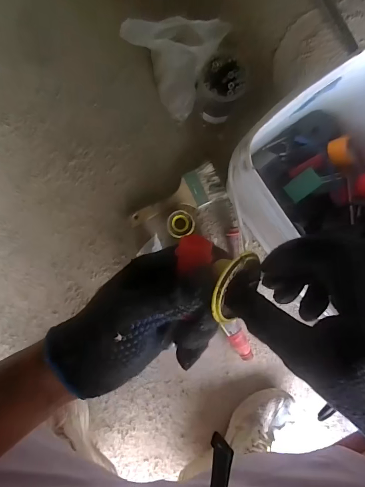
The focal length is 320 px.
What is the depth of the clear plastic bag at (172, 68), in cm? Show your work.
Endpoints: (119, 29), (230, 29)
True size ≈ 18.7 cm
Size in the image = 230 − 119 = 111 px
Distance from the camera = focal length × true size / size in the image = 320 × 18.7 / 111 = 53.9 cm
